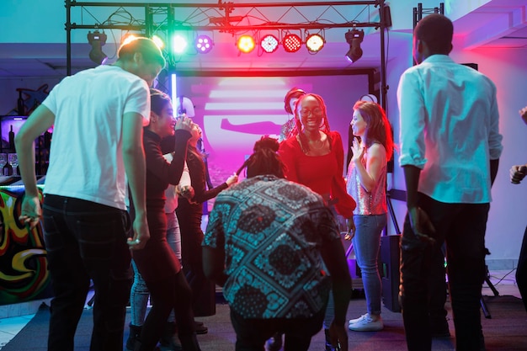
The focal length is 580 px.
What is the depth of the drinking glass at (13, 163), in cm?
742.4
